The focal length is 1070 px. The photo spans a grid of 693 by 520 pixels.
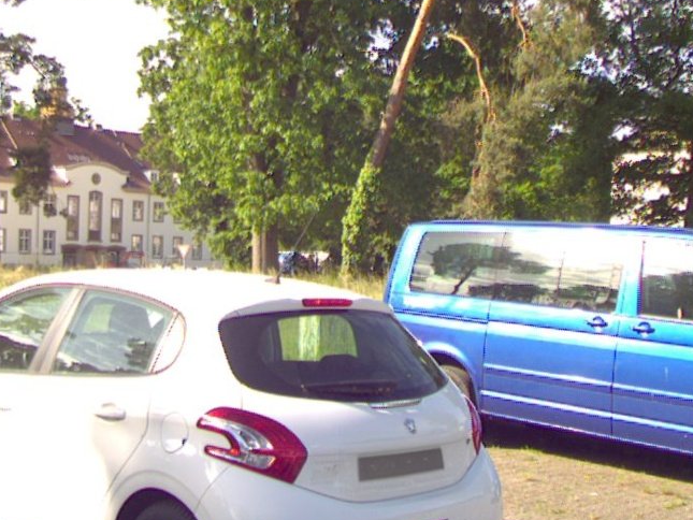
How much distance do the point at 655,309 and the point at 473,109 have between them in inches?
1180

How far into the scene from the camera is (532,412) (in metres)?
9.19

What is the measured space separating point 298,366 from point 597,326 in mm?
5030

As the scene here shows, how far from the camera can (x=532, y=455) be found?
915cm

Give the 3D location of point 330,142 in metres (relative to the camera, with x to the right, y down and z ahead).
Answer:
(-0.72, -4.40, 41.72)

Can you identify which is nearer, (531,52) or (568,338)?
(568,338)

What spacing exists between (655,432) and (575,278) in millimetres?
1322

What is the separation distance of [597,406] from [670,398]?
0.59 meters

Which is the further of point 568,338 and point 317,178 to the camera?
point 317,178

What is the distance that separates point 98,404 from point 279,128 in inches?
1375

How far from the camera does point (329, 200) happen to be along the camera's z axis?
4384cm

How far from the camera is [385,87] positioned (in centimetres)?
3950

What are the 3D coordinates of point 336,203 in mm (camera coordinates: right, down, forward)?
(-512, -2177, 42954)

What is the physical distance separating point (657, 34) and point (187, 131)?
24065mm

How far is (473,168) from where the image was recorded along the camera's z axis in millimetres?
39030

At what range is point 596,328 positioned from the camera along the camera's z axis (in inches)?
347

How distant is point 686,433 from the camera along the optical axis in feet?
27.3

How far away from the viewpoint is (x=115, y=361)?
15.0ft

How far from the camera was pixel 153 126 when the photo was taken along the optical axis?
69.7 meters

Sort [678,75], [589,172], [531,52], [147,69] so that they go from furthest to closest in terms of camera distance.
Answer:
[147,69], [589,172], [678,75], [531,52]

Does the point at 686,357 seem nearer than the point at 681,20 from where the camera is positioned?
Yes

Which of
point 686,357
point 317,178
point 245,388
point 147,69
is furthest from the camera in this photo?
point 147,69

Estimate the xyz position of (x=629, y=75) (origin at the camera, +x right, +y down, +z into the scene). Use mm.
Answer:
(11735, -7518, 47778)
